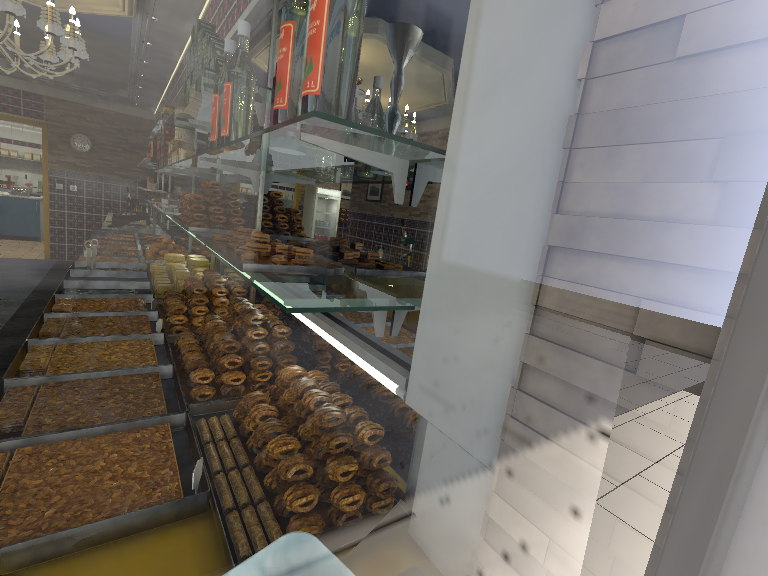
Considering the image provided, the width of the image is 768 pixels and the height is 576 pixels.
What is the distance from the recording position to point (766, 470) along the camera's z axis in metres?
0.260

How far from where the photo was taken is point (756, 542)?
264 millimetres

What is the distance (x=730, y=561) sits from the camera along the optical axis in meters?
0.275

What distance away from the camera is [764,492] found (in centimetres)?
26.1

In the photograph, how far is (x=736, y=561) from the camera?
0.272 metres

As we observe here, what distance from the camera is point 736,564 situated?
0.272m

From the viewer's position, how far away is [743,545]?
26.9 cm
